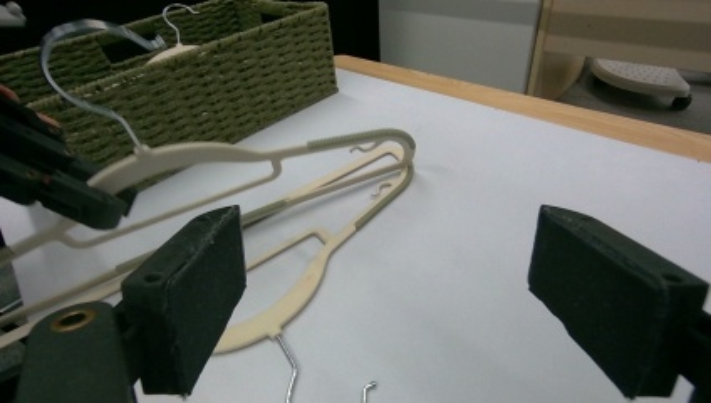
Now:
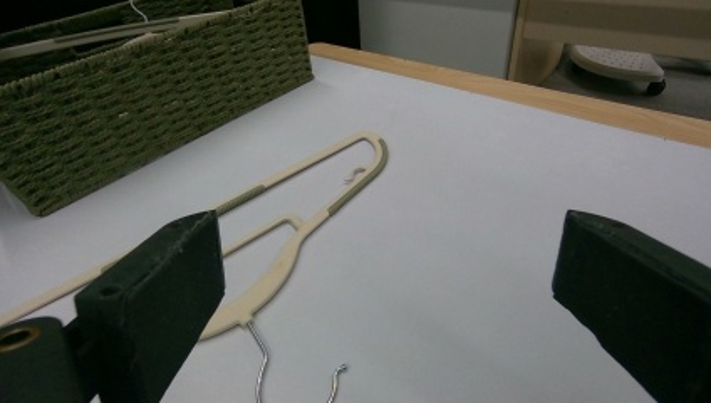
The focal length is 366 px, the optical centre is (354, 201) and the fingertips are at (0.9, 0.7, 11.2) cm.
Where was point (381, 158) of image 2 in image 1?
[406, 173]
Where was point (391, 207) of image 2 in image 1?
[417, 223]
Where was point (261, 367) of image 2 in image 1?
[291, 381]
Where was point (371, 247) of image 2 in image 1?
[398, 263]
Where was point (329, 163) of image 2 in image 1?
[356, 177]
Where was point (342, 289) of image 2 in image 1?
[370, 304]
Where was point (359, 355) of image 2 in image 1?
[384, 367]
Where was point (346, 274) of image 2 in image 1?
[373, 289]
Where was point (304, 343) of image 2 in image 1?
[332, 357]
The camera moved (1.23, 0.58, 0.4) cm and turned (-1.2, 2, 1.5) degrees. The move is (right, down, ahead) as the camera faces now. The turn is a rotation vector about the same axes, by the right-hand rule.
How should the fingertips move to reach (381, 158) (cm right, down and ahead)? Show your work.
In image 1: (406, 173)
Lens distortion: small, but the shift is too small to rely on once the turn is undone
Estimated depth ≈ 36.2 cm
Right of the camera = (x − centre x) × depth / focal length = (381 − 354) × 36.2 / 366 = 2.7 cm
Down from the camera = (y − centre y) × depth / focal length = (158 − 201) × 36.2 / 366 = -4.3 cm
Offset = (right, down, depth) − fingertips = (2.7, -4.3, 36.2) − (0.9, 0.7, 11.2) = (1.8, -5.0, 25.0) cm
If I closed now, would that point be between the fingertips? no
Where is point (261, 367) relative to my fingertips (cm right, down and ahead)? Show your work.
In image 1: (291, 381)
Lens distortion: small
Without the rotation = (291, 381) rotated by (1.2, -2, -1.5) degrees = (283, 374)
Disparity in x = 283 − 261 = 22 px
Pixels from centre = 283 − 354 = -71 px
Depth = (focal length × move right − pixels from centre × move ahead) / disparity = (366 × 1.23 − (-71) × 0.4) / 22 = (450.18 − (-28.4)) / 22 = 478.58 / 22 = 21.8 cm
Right of the camera ≈ -5.6 cm
Down from the camera ≈ 10.0 cm
Offset = (right, down, depth) − fingertips = (-5.6, 10.0, 21.8) − (0.9, 0.7, 11.2) = (-6.5, 9.3, 10.6) cm
If I closed now, would that point be between the fingertips? no
